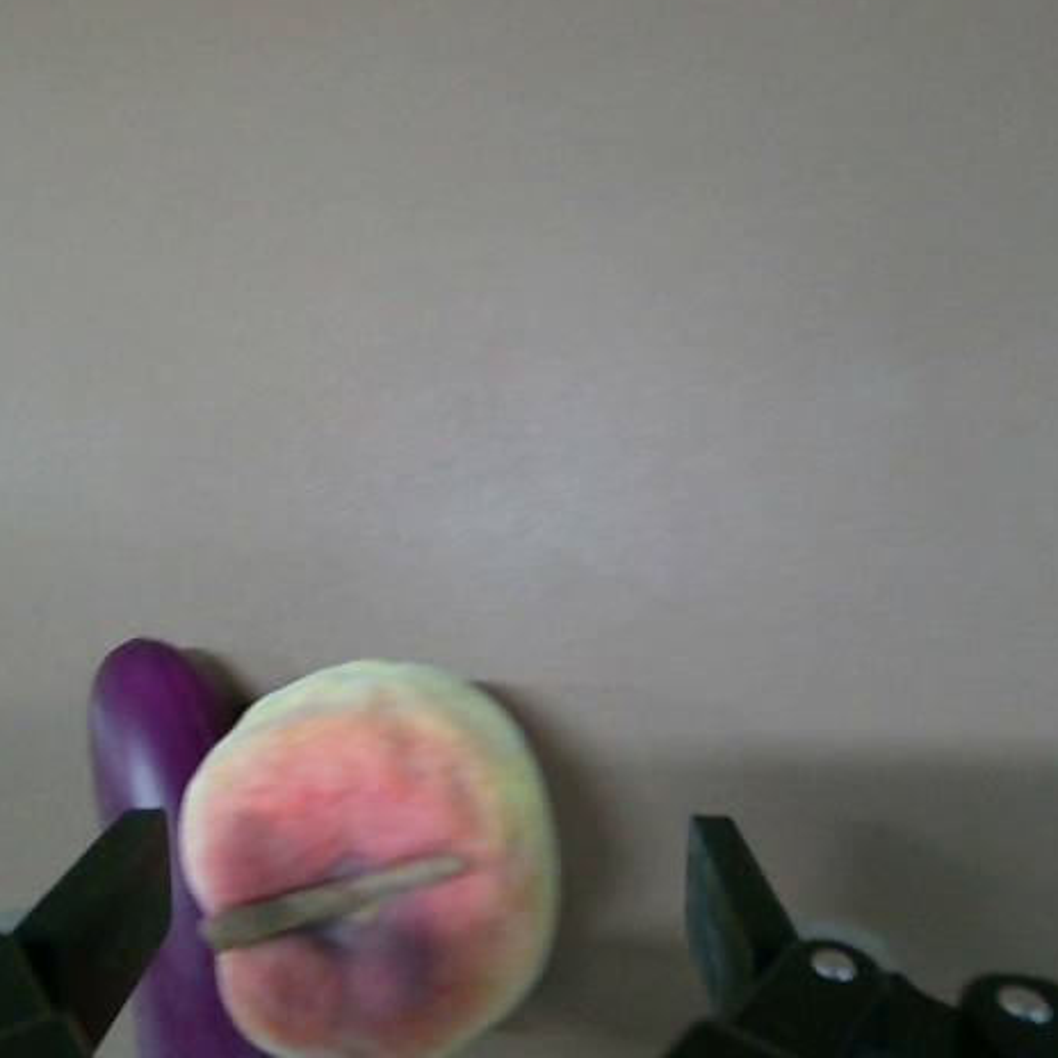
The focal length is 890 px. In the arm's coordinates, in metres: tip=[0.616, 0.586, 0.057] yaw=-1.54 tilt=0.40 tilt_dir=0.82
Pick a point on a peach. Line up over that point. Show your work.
Peach: at (370, 853)
Going straight down, the gripper lands at: (435, 835)
Error right in the picture: about -0.011 m
Error up in the picture: about -0.004 m
Picture right, in the arm's axes = (cos(yaw), sin(yaw)) = (cos(-1.54), sin(-1.54)) = (0.031, -1.000)
Picture up, in the arm's axes = (-sin(yaw), cos(yaw)) = (1.000, 0.031)
Move = error right * picture right + error up * picture up = -0.011 * (0.031, -1.000) + (-0.004) * (1.000, 0.031) = (-0.004, 0.011) m
New position = tip + move = (0.616, 0.586) + (-0.004, 0.011) = (0.612, 0.597) m
Distance to move = sqrt((-0.004)^2 + 0.011^2) = 0.012 m
Lined up to begin with (within 0.02 m)? 0.012 < 0.02, so yes
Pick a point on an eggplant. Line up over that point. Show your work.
Eggplant: at (142, 739)
Going straight down, the gripper lands at: (435, 835)
Error right in the picture: about -0.086 m
Error up in the picture: about 0.014 m
Picture right, in the arm's axes = (cos(yaw), sin(yaw)) = (cos(-1.54), sin(-1.54)) = (0.031, -1.000)
Picture up, in the arm's axes = (-sin(yaw), cos(yaw)) = (1.000, 0.031)
Move = error right * picture right + error up * picture up = -0.086 * (0.031, -1.000) + 0.014 * (1.000, 0.031) = (0.011, 0.086) m
New position = tip + move = (0.616, 0.586) + (0.011, 0.086) = (0.627, 0.672) m
Distance to move = sqrt(0.011^2 + 0.086^2) = 0.087 m
Lined up to begin with (within 0.02 m)? 0.087 >= 0.02, so no
